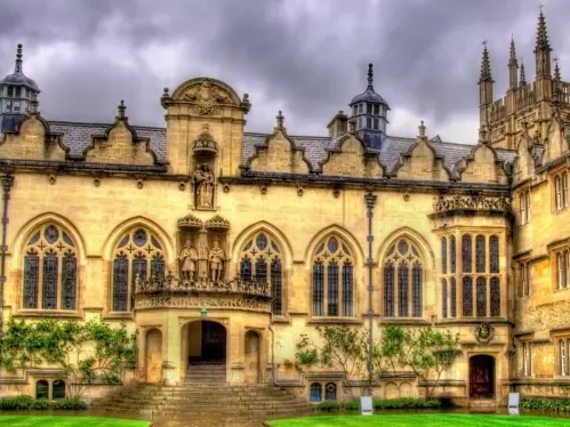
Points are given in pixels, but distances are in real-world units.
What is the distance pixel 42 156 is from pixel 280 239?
9751 millimetres

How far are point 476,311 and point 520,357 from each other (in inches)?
100

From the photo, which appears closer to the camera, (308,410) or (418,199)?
(308,410)

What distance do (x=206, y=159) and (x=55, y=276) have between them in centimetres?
736

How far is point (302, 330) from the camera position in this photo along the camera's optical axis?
4147 centimetres

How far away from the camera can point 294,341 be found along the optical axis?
41282 millimetres

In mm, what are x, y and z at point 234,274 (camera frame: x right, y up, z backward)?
(-1969, -2413, -41258)

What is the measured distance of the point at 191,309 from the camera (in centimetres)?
3709

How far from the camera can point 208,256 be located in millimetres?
40864

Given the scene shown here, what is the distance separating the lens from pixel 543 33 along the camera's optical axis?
72.6 meters

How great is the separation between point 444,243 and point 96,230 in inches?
550

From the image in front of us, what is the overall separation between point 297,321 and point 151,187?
7833 millimetres

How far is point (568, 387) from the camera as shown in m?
36.4

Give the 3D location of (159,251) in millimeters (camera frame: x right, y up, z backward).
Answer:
(-4912, -1500, -41286)

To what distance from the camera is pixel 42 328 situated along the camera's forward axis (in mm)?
39432

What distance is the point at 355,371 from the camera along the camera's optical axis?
41241 millimetres

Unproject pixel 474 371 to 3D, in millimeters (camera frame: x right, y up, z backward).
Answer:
(7702, -6445, -41687)

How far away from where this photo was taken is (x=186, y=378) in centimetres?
3747

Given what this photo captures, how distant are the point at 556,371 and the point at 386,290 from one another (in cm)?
804
